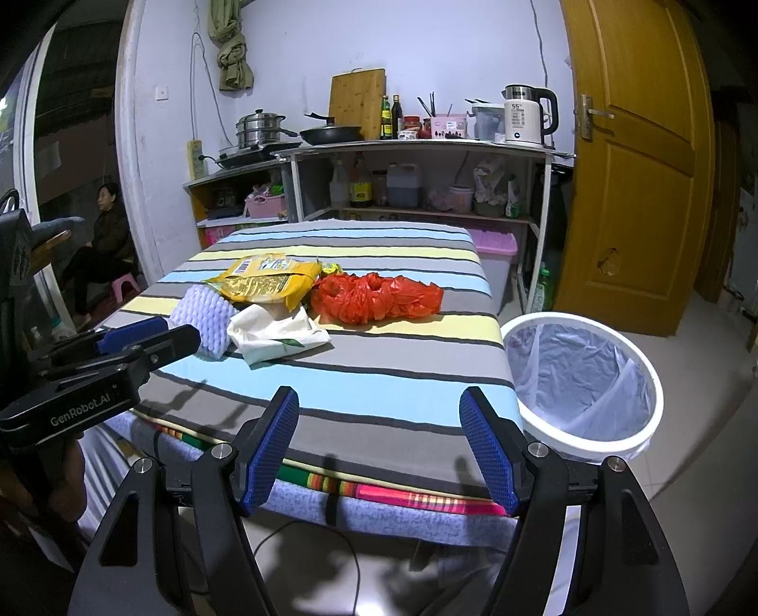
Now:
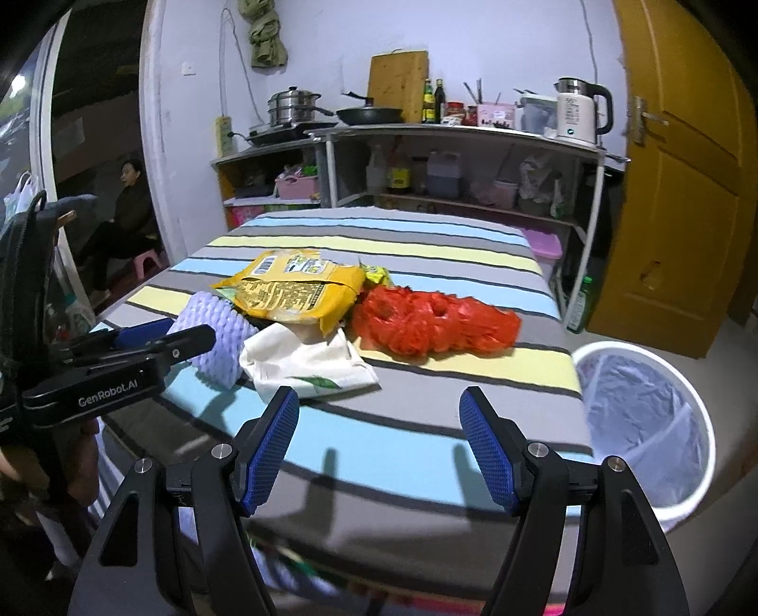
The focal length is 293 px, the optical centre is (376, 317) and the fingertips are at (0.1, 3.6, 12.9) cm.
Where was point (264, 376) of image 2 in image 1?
[246, 339]
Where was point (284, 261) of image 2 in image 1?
[258, 262]
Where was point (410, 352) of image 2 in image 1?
[355, 320]
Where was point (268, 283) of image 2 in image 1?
[246, 278]
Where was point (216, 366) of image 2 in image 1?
[209, 340]
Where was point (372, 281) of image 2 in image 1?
[326, 273]
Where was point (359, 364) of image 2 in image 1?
[317, 331]
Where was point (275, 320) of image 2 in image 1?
[253, 302]
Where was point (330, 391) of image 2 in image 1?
[295, 350]
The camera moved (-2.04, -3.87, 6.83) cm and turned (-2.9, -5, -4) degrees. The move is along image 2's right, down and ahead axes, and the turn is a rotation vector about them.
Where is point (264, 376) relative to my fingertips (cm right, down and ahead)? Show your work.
In image 1: (246, 339)
Lens distortion: small
Corrected for the turn = (246, 339) rotated by (2.9, 5, 4) degrees = (275, 316)
Shift in y = 316 - 376 = -60 px
Pixels from centre = 316 - 317 = -1 px
Depth = (focal length * move down - pixels from centre * move ahead) / shift = (293 * (-3.87) - (-1) * 6.83) / (-60) = (-1133.91 - (-6.83)) / (-60) = -1127.08 / (-60) = 18.8 cm
Right of the camera ~ -7.7 cm
Down from the camera ~ 4.0 cm
From the fingertips = (right, down, depth) - fingertips = (-7.7, 4.0, 18.8) - (0.1, 3.6, 12.9) = (-7.8, 0.4, 5.9) cm
Would closing now pinch that exact spot? no
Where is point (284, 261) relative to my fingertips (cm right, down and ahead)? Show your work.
In image 1: (258, 262)
Lens distortion: too large to triangulate
Estimated depth ~ 27.6 cm
Right of the camera ~ -9.1 cm
Down from the camera ~ -5.6 cm
From the fingertips = (right, down, depth) - fingertips = (-9.1, -5.6, 27.6) - (0.1, 3.6, 12.9) = (-9.2, -9.2, 14.7) cm
Would closing now pinch that exact spot? no
